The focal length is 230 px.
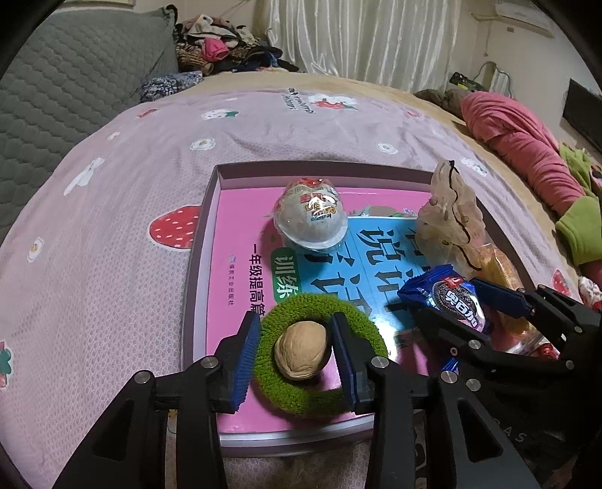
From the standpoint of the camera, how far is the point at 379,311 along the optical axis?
15.4cm

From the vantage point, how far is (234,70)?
1096 mm

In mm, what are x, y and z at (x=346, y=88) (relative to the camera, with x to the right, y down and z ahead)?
(199, -686, 747)

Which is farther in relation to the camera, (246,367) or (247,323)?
(247,323)

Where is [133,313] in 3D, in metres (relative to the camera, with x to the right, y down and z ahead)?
(-0.118, 0.041, 0.133)

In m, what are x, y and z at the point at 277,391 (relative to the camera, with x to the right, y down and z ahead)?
(-0.010, 0.069, 0.104)

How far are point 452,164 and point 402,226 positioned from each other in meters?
0.080

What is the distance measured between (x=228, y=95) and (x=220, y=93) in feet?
0.225

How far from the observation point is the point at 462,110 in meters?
0.618

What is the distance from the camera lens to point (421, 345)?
13.8cm

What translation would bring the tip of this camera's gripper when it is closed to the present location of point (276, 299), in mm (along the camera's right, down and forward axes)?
(-14, -6, 26)

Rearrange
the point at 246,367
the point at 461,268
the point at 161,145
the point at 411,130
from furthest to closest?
the point at 411,130 → the point at 161,145 → the point at 461,268 → the point at 246,367

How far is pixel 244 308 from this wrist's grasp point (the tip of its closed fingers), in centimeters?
4.0

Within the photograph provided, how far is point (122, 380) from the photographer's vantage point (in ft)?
0.334

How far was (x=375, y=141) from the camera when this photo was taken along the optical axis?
0.325 metres

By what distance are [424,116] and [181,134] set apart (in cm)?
71.3

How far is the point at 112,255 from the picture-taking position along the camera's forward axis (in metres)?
0.159

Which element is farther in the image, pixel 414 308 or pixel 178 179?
pixel 178 179

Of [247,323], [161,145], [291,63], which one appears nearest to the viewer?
[247,323]

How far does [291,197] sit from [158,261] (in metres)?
0.117

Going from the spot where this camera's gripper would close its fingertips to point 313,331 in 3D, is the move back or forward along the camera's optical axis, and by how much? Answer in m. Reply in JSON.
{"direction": "back", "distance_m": 0.019}

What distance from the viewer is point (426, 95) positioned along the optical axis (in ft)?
3.663

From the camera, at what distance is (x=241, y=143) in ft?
0.910

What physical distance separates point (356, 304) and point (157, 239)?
6.78 inches

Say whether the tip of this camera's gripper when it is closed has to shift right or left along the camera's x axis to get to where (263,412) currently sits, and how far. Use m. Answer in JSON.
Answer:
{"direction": "left", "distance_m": 0.019}

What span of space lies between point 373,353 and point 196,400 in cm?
6.8

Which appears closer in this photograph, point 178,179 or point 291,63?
point 178,179
